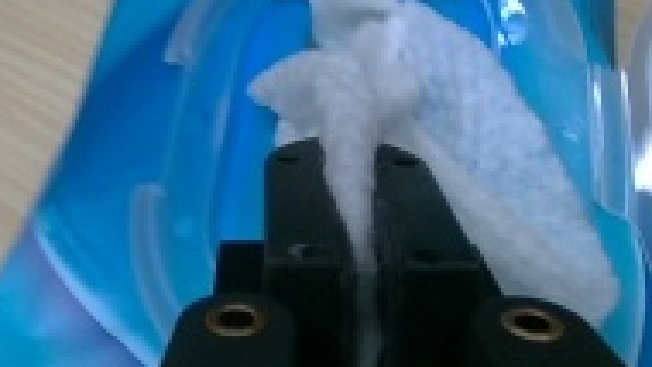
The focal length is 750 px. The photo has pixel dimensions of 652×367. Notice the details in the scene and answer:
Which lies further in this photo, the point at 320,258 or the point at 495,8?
the point at 495,8

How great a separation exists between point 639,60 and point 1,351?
0.628 ft

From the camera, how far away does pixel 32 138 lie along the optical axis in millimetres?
215

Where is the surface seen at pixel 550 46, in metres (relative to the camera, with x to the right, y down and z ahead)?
(0.042, -0.026, 0.143)

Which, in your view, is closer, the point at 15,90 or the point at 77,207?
the point at 77,207

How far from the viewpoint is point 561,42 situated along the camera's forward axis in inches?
5.64

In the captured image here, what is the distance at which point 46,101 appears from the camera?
0.223m

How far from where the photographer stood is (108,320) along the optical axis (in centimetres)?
12.4

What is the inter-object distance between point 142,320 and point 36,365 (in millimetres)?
19

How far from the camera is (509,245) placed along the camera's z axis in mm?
96

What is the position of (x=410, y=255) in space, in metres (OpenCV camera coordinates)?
(0.008, 0.007, 0.075)

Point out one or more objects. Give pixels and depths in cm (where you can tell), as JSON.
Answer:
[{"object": "soft blue wipes pack", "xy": [104, 248], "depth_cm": 13.1}, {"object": "fluffy white wipe", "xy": [464, 128]}]

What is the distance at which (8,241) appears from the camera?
0.196m

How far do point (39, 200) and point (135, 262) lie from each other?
0.028m

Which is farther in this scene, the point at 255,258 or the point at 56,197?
the point at 56,197

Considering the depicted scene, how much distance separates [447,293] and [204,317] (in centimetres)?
2.3

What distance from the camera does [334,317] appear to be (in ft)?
0.245

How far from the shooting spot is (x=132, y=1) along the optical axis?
0.168m
